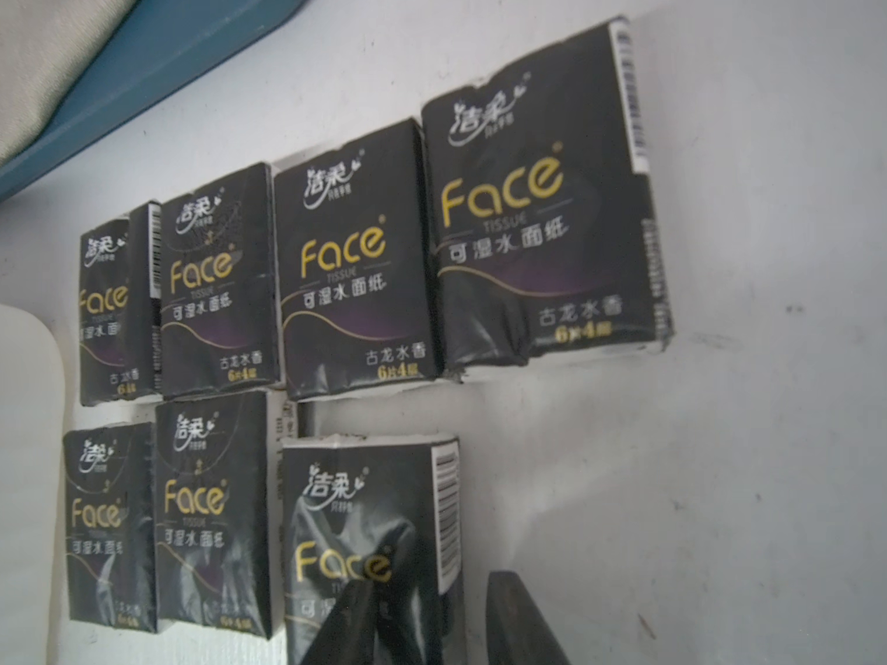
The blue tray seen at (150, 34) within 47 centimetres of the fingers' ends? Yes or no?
Yes
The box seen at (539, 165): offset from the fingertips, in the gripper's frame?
Right 2.8 centimetres, up 8.6 centimetres and forward 2.7 centimetres
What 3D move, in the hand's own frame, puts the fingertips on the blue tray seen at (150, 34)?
Left 10.6 centimetres, up 13.0 centimetres and forward 13.9 centimetres
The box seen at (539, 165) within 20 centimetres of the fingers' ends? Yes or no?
Yes
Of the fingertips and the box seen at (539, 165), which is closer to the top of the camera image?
The box seen at (539, 165)
